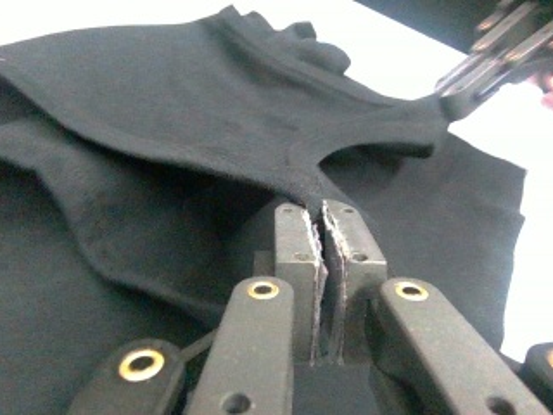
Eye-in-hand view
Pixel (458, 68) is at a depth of 10.0 in.
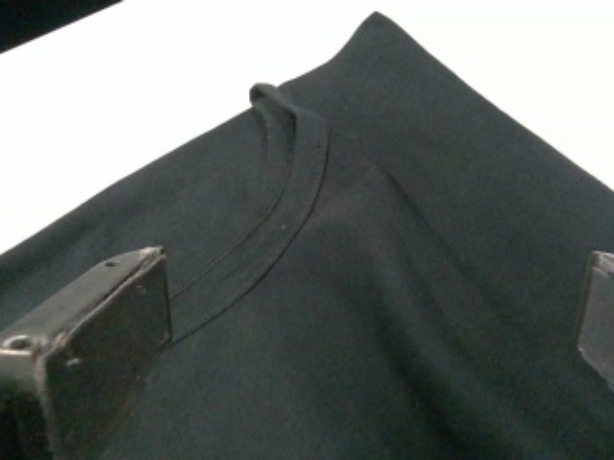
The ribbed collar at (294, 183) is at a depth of 9.1 in.
